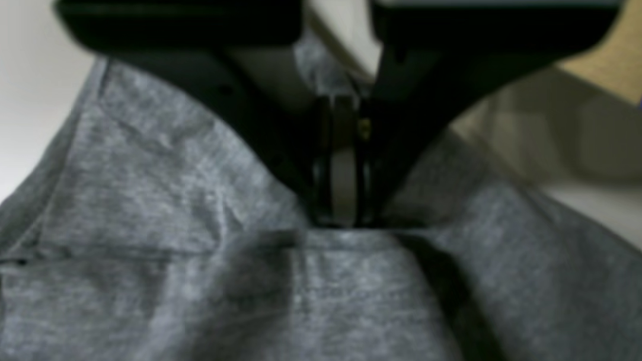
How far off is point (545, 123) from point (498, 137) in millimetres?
20

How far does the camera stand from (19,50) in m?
0.151

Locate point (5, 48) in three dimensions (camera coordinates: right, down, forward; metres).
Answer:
(-0.146, -0.061, 0.153)

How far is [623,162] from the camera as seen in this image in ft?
0.388

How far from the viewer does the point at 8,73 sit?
0.148 meters

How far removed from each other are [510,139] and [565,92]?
31 millimetres

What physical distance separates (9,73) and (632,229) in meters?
0.265

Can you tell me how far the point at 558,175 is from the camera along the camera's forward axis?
119 millimetres

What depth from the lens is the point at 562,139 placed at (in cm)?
12.2

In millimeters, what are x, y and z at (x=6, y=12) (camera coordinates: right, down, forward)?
(-153, -82, 159)

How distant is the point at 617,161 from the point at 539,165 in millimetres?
30

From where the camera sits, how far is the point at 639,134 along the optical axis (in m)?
0.120

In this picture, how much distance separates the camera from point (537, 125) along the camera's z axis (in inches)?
4.89

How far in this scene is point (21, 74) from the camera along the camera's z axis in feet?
0.484

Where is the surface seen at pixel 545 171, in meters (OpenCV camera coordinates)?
(0.087, -0.003, 0.120)

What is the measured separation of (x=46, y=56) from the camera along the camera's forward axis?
149 millimetres
